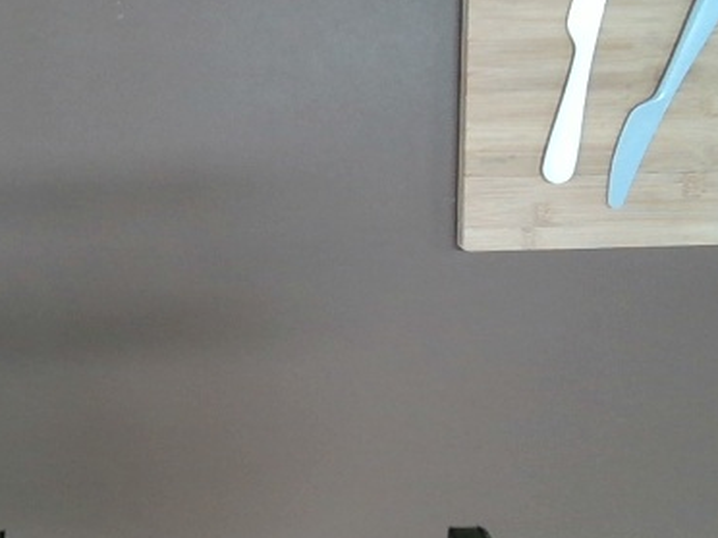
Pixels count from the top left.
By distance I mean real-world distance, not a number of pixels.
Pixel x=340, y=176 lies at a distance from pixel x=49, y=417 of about twelve inches.
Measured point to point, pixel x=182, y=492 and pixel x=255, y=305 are seven inches apart.
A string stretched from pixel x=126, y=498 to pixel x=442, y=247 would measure thirteen inches.
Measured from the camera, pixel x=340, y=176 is twenty-one inches away.
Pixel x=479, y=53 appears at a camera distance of twenty-one inches.
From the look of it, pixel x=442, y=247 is twenty-two inches from the camera.
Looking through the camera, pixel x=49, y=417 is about twenty-two inches away.
